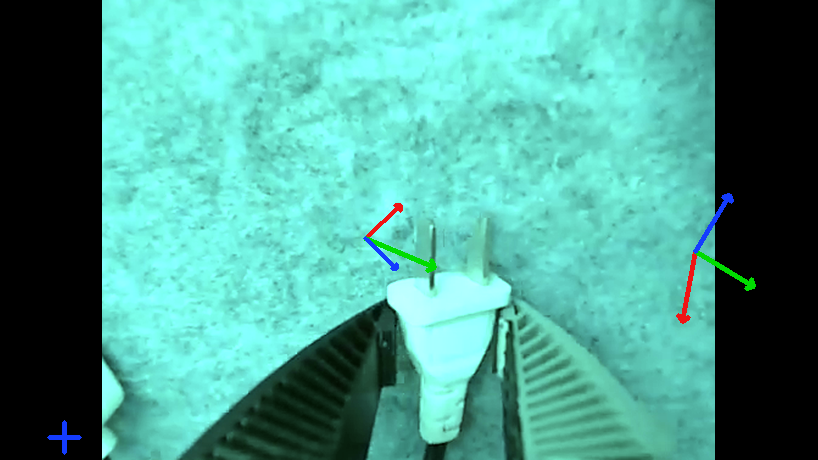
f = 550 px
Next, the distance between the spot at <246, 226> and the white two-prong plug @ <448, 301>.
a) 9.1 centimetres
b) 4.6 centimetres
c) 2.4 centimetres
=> b
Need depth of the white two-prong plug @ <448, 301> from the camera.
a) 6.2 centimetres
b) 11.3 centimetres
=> b
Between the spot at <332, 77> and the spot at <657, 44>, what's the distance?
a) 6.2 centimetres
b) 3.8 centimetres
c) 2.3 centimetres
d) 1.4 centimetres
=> a
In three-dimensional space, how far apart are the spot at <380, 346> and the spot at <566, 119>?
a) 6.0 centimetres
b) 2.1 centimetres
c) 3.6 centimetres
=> a
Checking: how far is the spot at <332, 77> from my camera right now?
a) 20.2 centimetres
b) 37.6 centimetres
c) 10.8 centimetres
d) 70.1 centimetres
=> c
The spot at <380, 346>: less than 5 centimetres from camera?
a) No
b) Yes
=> a
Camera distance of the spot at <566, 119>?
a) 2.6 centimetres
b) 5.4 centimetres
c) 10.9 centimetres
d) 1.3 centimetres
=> c
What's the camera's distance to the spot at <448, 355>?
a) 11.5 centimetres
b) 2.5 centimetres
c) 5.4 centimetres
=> a
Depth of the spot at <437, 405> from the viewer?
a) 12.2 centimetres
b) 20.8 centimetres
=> a
